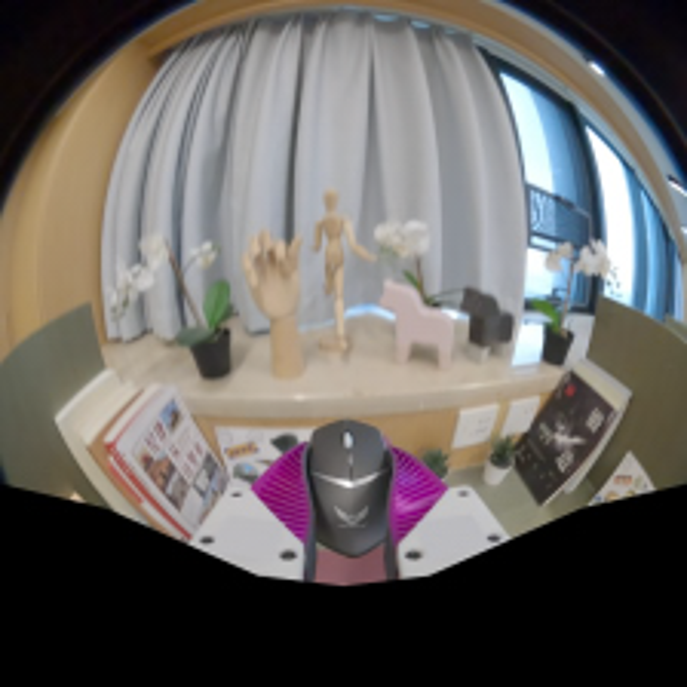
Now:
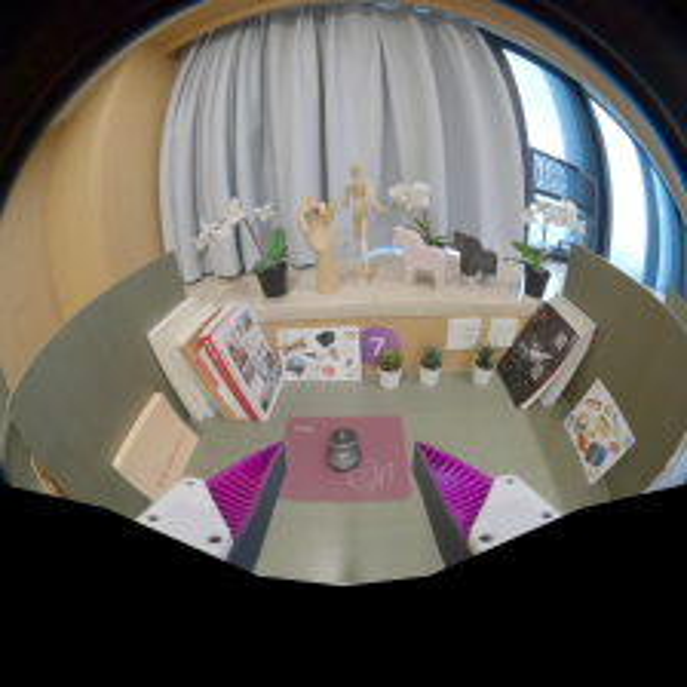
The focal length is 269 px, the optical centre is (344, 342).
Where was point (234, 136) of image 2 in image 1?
[188, 157]
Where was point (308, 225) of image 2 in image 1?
[258, 276]
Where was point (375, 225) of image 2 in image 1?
[353, 276]
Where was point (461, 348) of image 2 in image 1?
[471, 443]
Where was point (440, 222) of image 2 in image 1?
[434, 273]
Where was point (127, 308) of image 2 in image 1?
[30, 379]
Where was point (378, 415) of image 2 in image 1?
hidden
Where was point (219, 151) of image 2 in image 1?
[167, 174]
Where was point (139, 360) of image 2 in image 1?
[50, 450]
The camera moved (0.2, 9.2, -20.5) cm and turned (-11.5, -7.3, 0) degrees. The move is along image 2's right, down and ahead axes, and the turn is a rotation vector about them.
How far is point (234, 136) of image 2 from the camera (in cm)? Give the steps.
In image 1: (188, 157)
Lens distortion: too large to triangulate
Depth ≈ 66.6 cm
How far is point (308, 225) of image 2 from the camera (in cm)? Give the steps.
In image 1: (258, 276)
Lens distortion: too large to triangulate
Depth ≈ 58.6 cm
